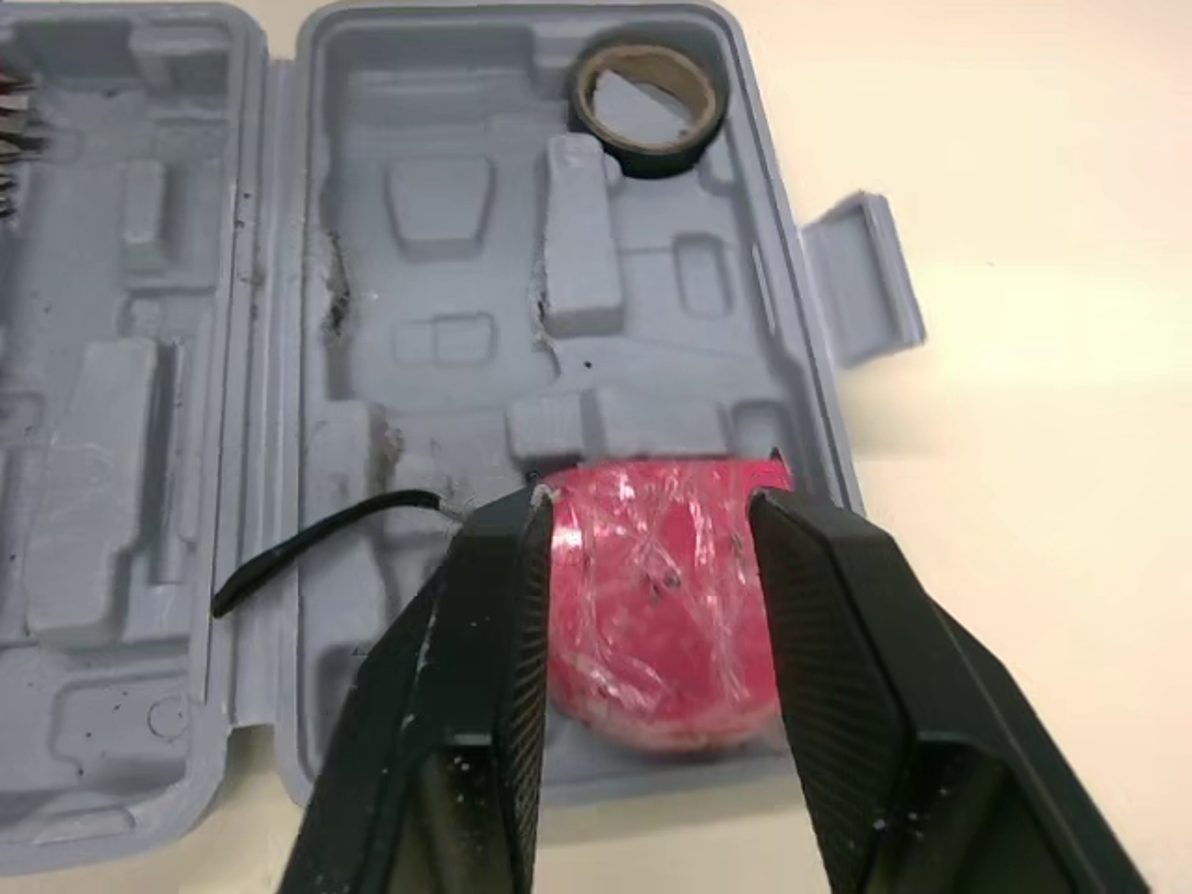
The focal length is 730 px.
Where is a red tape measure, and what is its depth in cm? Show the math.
Position in the image: (652, 613)
Endpoints: (670, 460), (670, 751)
Size in the image = 751 - 460 = 291 px
Real size ≈ 5.7 cm
Distance = focal length · real size / size in the image = 730 · 5.7 / 291 = 14.3 cm
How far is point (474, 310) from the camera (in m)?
0.18
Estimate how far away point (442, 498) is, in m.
0.16
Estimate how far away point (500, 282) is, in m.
0.19
